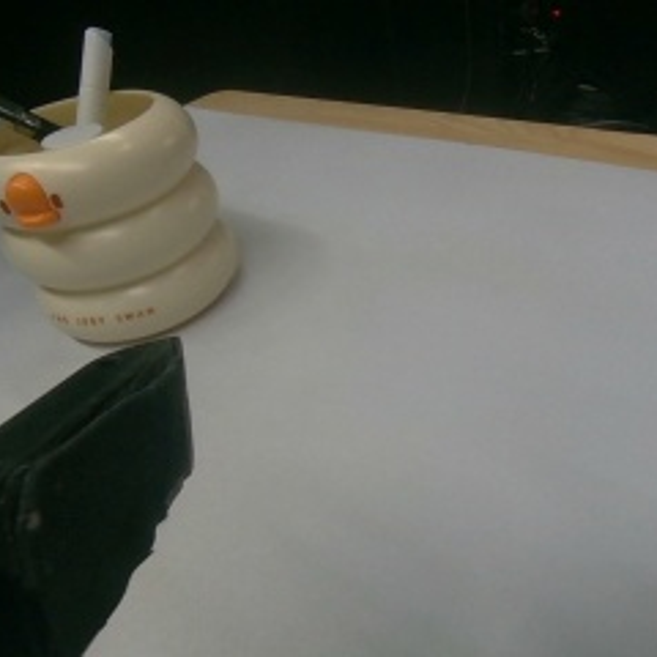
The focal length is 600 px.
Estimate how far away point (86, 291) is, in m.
0.274
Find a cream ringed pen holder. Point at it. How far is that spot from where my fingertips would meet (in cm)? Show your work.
Where the fingertips would meet: at (465, 362), depth: about 11.2 cm
Cream ringed pen holder: at (102, 203), depth: about 24.8 cm
Forward = object depth - fingertip depth = 24.8 - 11.2 = 13.6 cm
Right of the fingertips: about -14.1 cm
Down from the fingertips: about -5.8 cm
Straight-line distance = sqrt(forward^2 + right^2 + down^2) = sqrt(13.6^2 + (-14.1)^2 + (-5.8)^2) = 20.4 cm
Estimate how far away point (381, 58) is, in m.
1.508
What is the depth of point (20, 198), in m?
0.237
